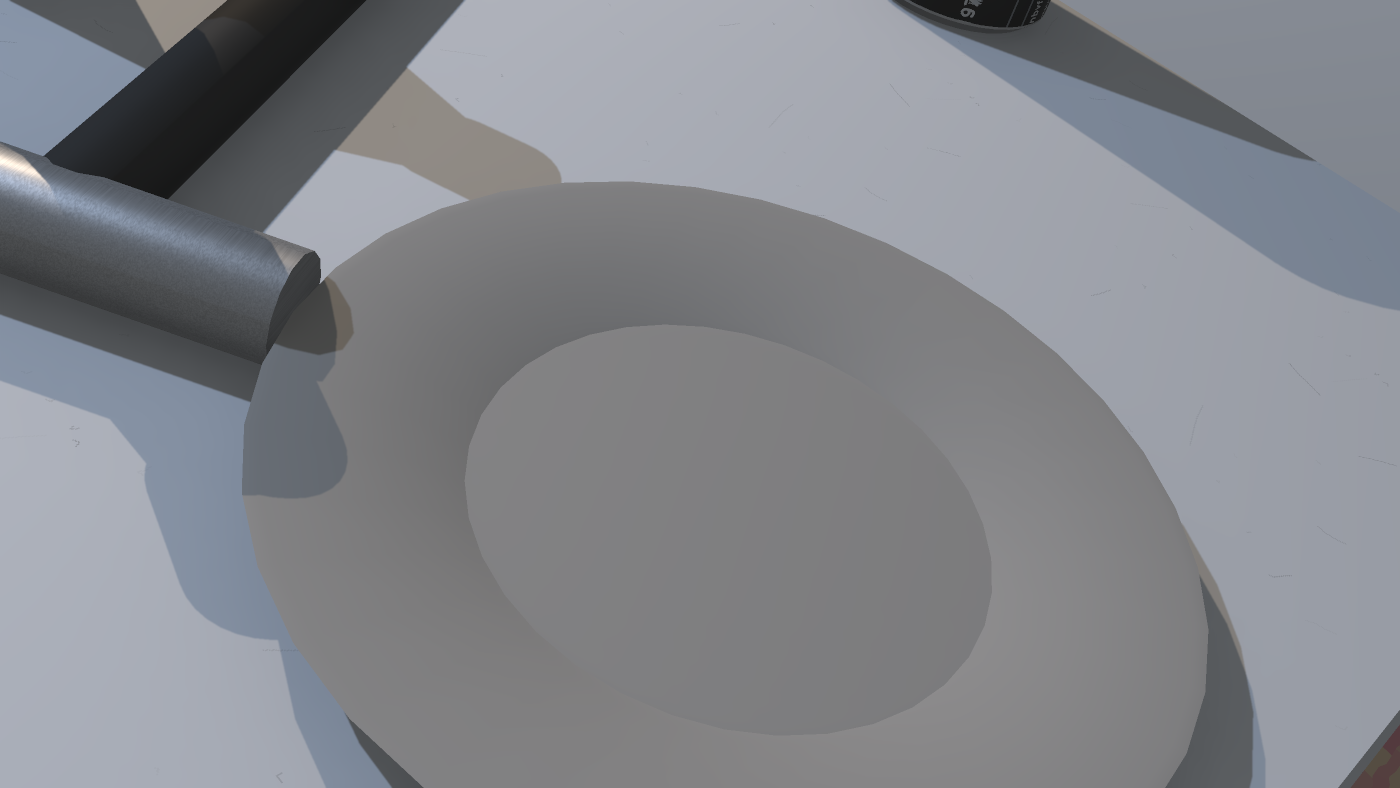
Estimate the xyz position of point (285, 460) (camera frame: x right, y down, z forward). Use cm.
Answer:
(-8.0, 1.3, 27.5)

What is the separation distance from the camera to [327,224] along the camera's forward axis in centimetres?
35.2

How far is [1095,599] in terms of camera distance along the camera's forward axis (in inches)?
12.05

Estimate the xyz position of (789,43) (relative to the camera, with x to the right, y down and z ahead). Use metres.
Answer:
(0.030, -0.118, 0.482)

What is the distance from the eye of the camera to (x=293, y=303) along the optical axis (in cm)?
30.5

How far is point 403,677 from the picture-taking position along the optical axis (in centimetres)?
24.7

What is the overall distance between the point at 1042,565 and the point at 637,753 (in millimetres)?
110

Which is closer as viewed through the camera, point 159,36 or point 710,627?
point 710,627

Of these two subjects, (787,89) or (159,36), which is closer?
(159,36)

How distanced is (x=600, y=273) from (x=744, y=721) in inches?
4.95

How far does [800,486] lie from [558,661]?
0.08m

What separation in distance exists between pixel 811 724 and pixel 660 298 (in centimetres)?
12.2

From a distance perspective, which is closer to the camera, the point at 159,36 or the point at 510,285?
the point at 510,285

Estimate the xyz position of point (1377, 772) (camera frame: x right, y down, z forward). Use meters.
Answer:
(0.561, 0.314, 1.182)

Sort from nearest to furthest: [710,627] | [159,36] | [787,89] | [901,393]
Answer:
[710,627]
[901,393]
[159,36]
[787,89]

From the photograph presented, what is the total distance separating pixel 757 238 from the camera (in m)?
0.37

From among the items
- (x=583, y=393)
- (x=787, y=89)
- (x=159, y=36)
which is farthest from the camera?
(x=787, y=89)

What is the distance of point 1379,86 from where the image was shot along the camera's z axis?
80.2 cm

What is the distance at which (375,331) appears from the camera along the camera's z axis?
0.31m

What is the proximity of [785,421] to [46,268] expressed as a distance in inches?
6.45

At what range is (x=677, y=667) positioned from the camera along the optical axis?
274 millimetres

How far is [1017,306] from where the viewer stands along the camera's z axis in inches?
15.76

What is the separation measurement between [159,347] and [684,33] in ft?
0.73
